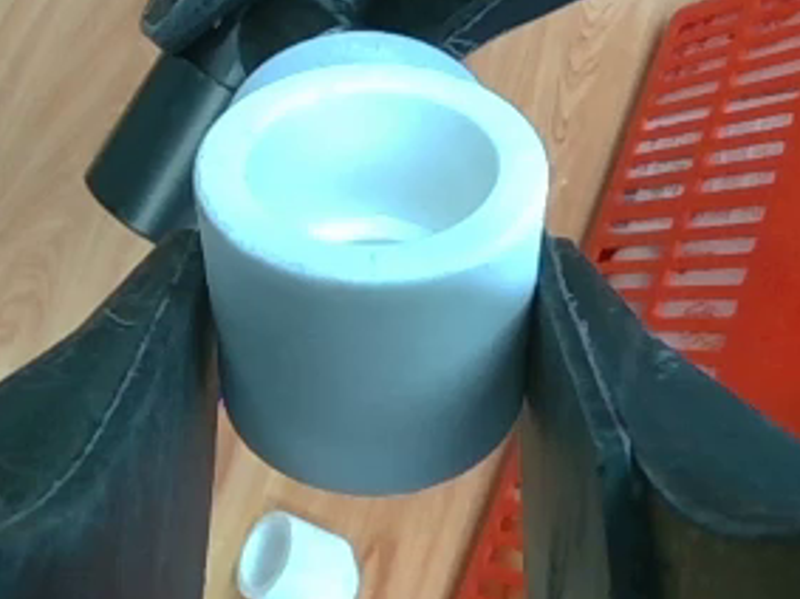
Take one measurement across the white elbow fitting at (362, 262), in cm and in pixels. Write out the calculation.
Actual size ≈ 3.1 cm
Opposite edges: (207, 262), (538, 262)
Size in the image = 538 − 207 = 331 px
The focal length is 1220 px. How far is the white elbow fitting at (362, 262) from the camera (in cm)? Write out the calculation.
Depth = focal length × actual size / size in the image = 1220 × 3.1 / 331 = 11.4 cm
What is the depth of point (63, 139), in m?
0.432
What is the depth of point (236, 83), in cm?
19.2
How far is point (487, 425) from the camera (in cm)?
12.5
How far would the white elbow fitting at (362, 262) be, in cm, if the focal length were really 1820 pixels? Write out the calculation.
Depth = focal length × actual size / size in the image = 1820 × 3.1 / 331 = 17.0 cm
